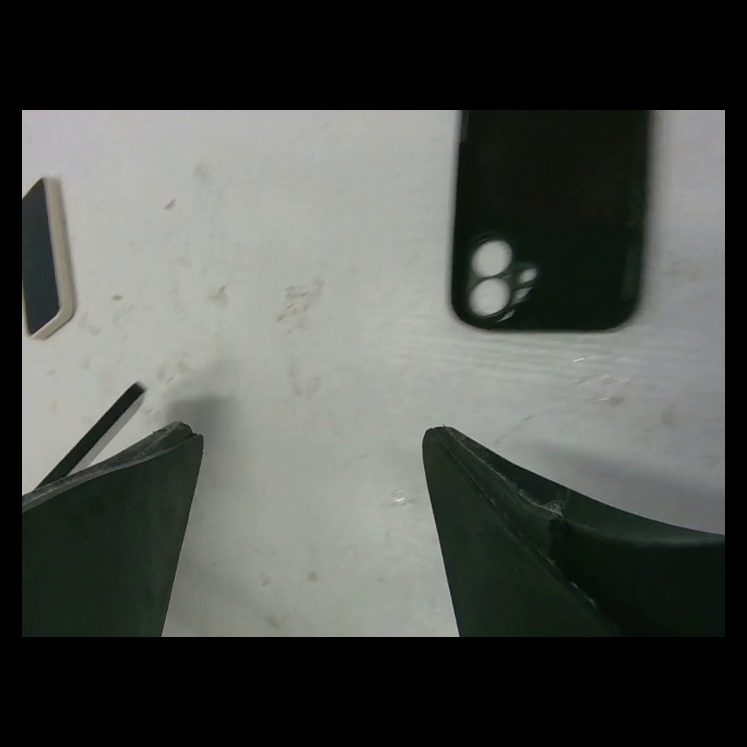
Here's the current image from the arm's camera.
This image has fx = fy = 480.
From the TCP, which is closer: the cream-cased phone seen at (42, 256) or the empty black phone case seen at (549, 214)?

the empty black phone case

